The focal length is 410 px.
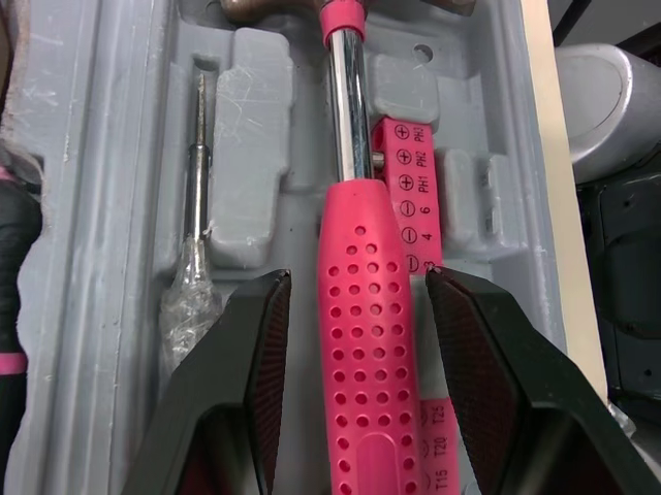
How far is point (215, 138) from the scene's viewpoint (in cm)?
9.6

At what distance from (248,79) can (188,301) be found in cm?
5.8

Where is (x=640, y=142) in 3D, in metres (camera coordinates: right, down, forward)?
(0.197, -0.067, 0.252)

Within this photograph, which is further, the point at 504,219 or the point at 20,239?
the point at 504,219

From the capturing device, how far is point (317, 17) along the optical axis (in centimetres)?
12.0

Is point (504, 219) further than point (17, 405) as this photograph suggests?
Yes

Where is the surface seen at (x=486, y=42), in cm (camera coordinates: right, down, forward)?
(5.2, -6.7, 13.1)

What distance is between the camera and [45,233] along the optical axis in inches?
3.39

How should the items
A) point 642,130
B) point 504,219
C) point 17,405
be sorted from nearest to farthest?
point 17,405 < point 504,219 < point 642,130

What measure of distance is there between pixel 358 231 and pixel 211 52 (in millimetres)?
61

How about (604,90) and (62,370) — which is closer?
(62,370)

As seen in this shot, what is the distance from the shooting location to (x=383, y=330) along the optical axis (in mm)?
87

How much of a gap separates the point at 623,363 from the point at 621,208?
92 mm

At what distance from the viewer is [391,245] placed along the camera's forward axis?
0.097m

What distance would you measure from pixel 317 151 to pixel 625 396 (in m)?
0.243

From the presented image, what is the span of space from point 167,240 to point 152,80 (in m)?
0.040

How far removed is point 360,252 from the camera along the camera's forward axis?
9.6 centimetres

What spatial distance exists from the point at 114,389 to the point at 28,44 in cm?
8.0

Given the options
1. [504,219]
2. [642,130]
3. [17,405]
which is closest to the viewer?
[17,405]

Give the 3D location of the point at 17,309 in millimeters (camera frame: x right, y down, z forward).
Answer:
(-63, 12, 83)

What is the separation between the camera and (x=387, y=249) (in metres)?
0.096

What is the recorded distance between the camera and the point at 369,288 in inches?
3.62

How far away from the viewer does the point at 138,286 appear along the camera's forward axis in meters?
0.086
